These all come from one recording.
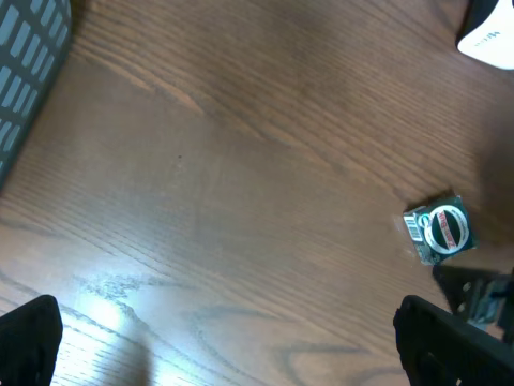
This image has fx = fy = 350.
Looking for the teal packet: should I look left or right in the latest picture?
Right
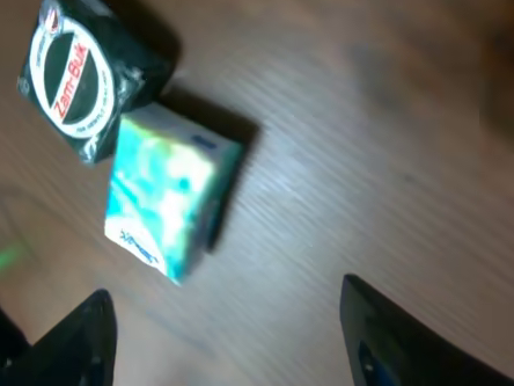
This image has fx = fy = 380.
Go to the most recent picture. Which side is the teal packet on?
Left
